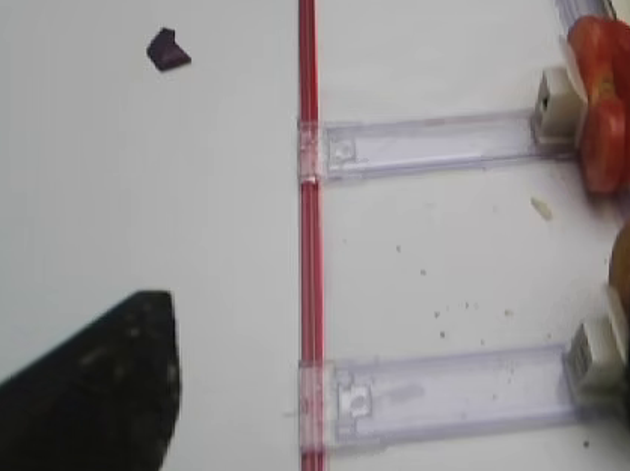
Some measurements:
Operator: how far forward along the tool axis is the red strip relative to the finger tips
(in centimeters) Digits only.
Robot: 24.4
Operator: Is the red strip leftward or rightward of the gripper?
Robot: left
